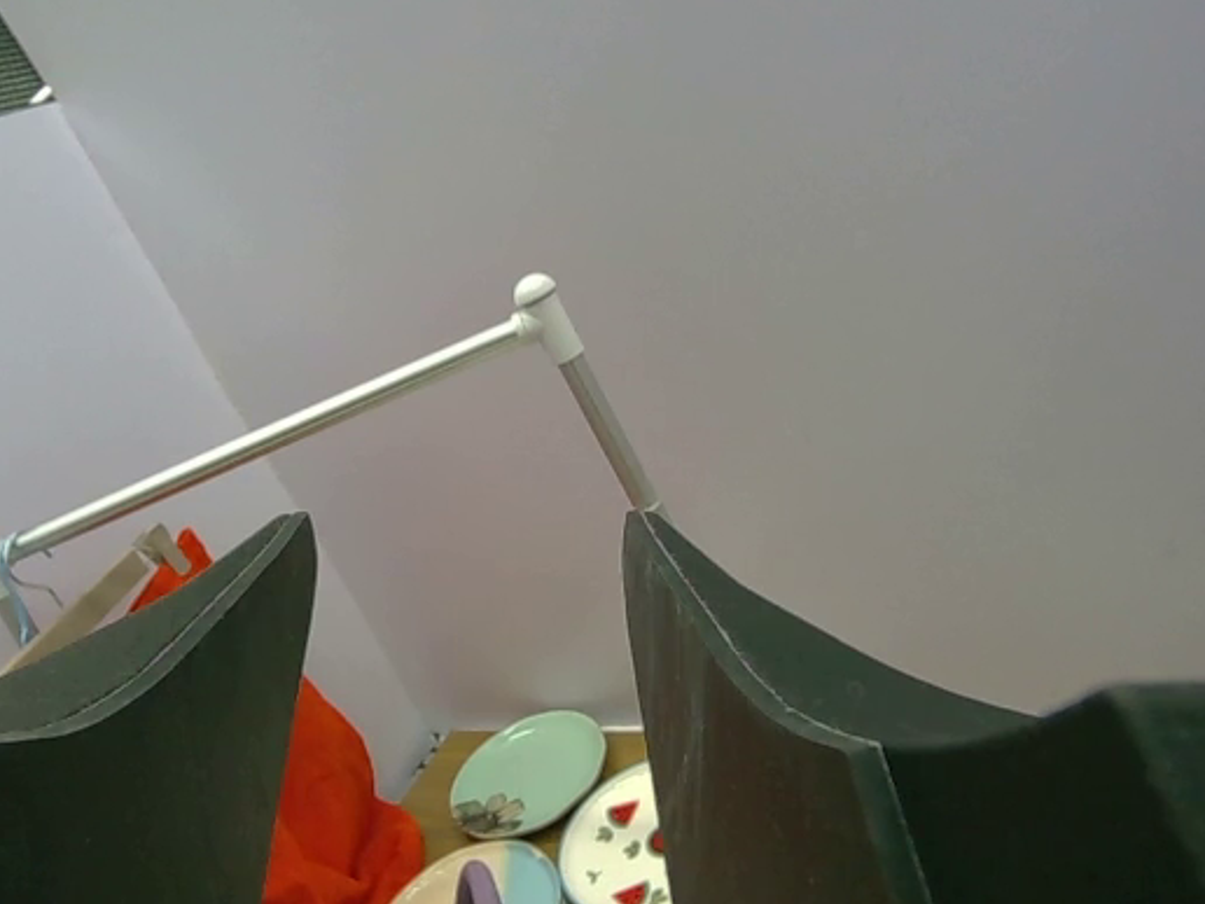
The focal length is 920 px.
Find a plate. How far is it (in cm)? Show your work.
Pixel: (538, 765)
Edge pixels: (465, 833), (589, 718)
Apparent size = √((589 - 465)² + (833 - 718)²) = 169 px
True size ≈ 19.1 cm
Depth = focal length · true size / apparent size = 920 · 19.1 / 169 = 104.0 cm
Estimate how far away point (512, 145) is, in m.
0.820
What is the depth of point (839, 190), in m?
0.709
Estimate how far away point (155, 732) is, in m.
0.083
